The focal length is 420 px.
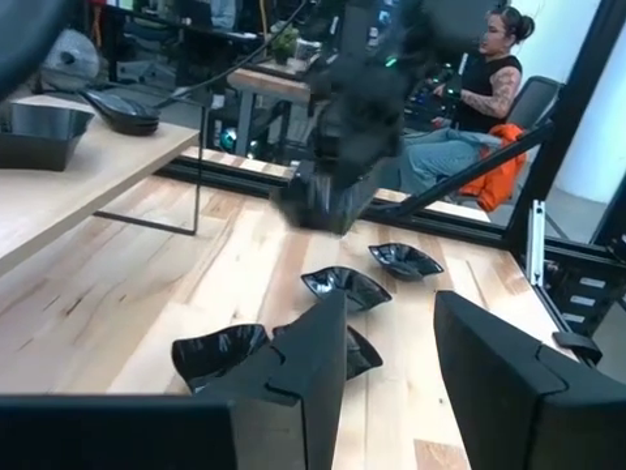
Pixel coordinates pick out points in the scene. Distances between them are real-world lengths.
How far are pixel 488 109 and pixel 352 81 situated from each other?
2.008 metres

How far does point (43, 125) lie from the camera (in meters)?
0.383

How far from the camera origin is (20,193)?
32.7cm

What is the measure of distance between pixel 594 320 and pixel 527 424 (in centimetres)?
90.9

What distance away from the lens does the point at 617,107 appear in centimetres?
313.9

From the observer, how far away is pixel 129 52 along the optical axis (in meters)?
3.879

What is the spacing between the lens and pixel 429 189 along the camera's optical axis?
72.9cm

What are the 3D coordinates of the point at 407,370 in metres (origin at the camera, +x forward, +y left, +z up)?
(0.438, -0.101, -0.143)

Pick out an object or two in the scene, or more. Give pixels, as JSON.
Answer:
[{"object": "seated person", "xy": [476, 97]}]

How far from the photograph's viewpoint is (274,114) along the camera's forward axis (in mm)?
2579

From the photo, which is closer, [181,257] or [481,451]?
[481,451]

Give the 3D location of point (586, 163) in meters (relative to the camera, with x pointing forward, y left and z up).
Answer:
(3.342, -2.304, 0.602)

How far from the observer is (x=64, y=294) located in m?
0.462

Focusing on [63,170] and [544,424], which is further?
[63,170]

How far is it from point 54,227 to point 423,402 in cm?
34.2

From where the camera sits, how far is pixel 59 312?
1.437 feet

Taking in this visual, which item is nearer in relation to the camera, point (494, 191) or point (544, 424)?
point (544, 424)

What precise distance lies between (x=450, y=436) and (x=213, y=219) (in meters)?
0.453
